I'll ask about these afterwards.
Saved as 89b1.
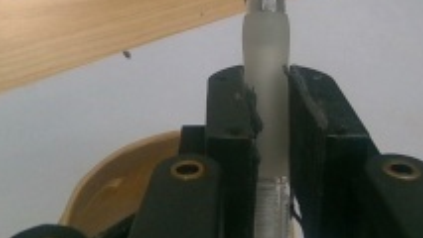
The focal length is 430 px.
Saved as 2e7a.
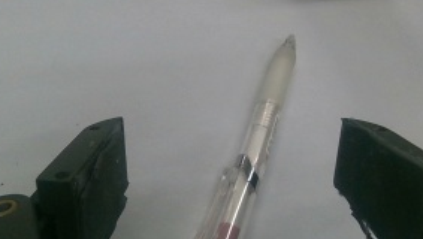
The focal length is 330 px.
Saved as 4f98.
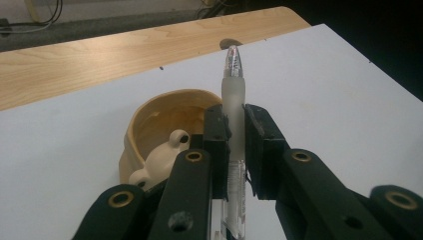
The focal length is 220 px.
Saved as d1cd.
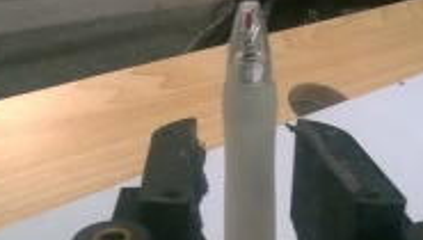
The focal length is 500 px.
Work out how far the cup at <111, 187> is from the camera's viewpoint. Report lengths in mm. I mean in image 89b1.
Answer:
151 mm
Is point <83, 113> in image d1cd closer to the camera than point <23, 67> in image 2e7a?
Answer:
No
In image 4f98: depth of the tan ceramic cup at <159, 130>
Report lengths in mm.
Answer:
160 mm
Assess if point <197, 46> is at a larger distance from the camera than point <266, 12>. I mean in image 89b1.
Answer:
Yes
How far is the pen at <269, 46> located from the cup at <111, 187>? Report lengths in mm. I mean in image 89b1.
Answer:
78 mm
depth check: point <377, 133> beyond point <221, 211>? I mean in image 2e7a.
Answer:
No
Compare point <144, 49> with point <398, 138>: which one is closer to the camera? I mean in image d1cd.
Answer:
Point <398, 138>
